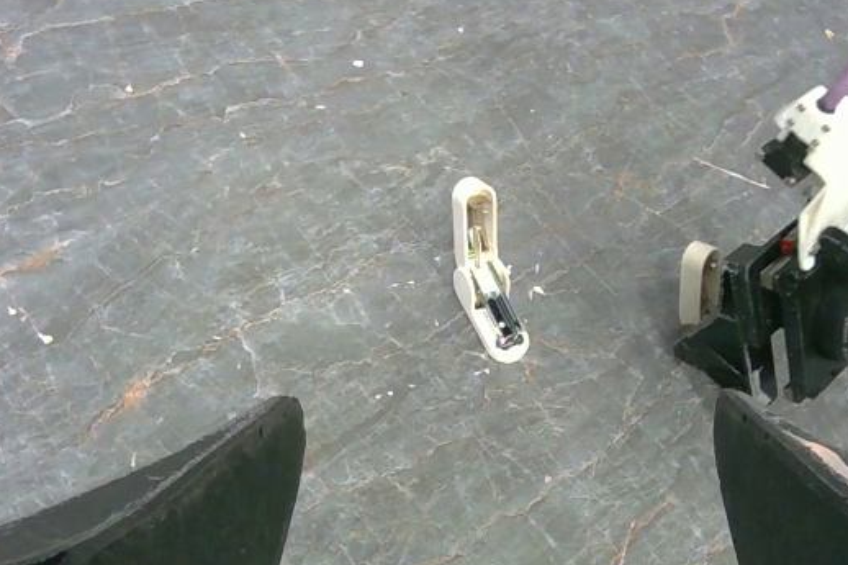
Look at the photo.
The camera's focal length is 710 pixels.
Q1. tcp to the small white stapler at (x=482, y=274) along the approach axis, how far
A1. 8.6 inches

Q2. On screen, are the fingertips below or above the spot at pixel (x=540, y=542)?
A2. Above

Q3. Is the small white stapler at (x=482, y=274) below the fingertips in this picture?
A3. No

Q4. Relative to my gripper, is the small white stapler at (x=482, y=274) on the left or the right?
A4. Left

